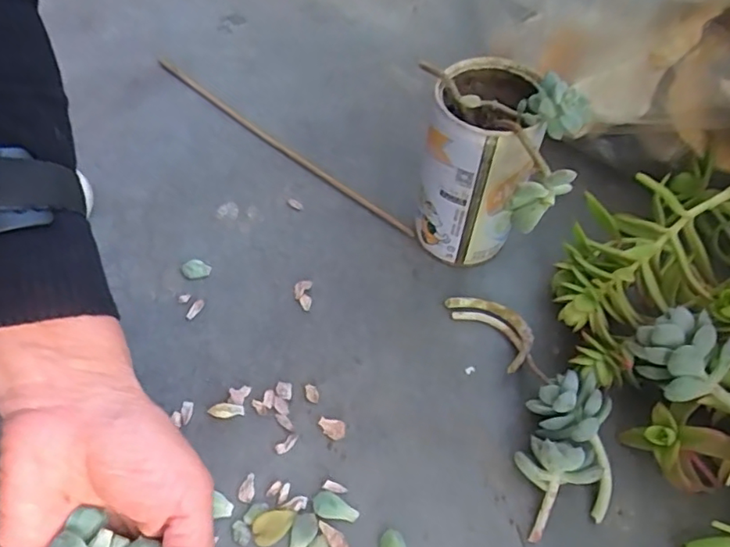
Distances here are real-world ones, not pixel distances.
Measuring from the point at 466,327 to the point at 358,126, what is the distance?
0.661 feet

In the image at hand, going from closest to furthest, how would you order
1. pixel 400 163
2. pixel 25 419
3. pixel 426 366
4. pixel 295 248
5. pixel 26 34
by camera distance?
pixel 25 419 < pixel 26 34 < pixel 426 366 < pixel 295 248 < pixel 400 163

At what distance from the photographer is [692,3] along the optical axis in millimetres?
380

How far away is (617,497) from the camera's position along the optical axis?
308mm

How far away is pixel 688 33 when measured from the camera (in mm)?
407

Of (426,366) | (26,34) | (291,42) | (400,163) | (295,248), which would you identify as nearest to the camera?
(26,34)

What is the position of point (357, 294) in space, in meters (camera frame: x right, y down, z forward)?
(-0.005, 0.014, 0.379)

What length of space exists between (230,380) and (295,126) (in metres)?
0.227

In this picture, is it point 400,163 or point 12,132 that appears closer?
point 12,132

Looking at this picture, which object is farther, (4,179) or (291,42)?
(291,42)

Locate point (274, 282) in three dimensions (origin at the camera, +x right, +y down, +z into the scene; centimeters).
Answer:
(-6.1, 0.6, 38.2)

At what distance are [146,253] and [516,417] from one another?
26.7 cm

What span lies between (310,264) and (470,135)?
0.474 ft

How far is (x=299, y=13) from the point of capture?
0.582 meters

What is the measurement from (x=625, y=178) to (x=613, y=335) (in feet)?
0.528

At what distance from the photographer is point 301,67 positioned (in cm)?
53.8

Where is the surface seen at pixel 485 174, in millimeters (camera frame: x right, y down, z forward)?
(69, -56, 324)

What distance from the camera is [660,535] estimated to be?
299 mm

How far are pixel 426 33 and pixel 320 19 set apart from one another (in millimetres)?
116

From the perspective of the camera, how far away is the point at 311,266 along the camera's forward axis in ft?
1.277

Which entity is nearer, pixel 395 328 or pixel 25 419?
pixel 25 419

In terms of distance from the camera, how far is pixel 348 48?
545 millimetres

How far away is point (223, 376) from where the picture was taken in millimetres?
344
